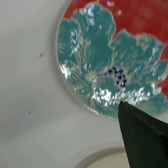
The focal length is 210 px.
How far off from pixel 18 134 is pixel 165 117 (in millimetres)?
244

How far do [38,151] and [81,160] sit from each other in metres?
0.076

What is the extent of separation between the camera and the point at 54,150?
1.201 feet

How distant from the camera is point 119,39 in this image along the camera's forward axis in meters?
0.304

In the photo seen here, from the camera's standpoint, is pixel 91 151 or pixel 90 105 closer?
pixel 90 105

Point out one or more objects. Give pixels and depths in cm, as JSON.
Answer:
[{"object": "red plate", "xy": [136, 40], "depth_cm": 30.6}]

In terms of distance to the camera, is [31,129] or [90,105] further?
[31,129]

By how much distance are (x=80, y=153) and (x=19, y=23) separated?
237 mm

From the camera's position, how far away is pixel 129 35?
304 millimetres

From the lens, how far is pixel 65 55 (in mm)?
297

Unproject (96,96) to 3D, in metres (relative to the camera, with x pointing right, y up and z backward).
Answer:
(0.019, -0.019, -0.319)

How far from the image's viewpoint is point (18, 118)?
13.64 inches

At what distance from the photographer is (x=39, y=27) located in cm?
30.4

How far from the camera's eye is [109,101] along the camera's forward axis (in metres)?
0.323

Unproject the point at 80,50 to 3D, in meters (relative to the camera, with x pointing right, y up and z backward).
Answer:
(-0.005, 0.048, -0.303)

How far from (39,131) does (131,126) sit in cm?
25.9

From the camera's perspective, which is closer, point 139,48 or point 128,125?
point 128,125

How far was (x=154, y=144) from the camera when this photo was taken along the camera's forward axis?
0.094m
